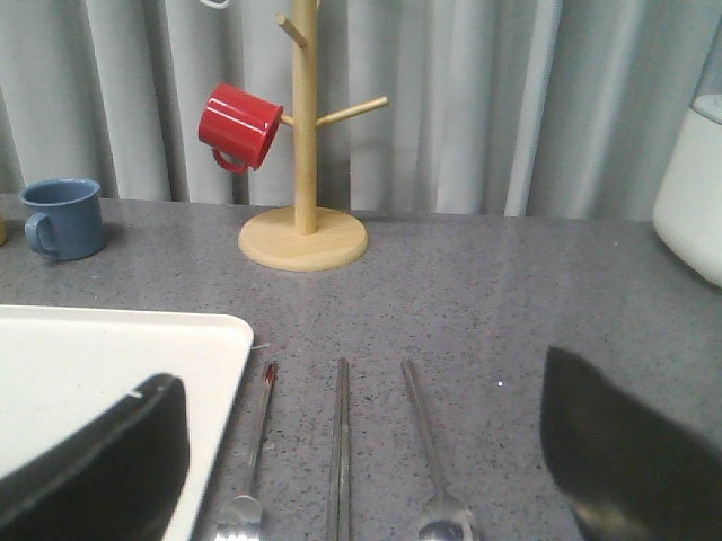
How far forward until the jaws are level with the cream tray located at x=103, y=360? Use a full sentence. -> Looking down the gripper's axis, the fingertips are behind the cream tray located at x=103, y=360 by 28.7 cm.
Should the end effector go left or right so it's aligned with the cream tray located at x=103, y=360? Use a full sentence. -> In the photo, the cream tray located at x=103, y=360 is found to the left of the gripper.
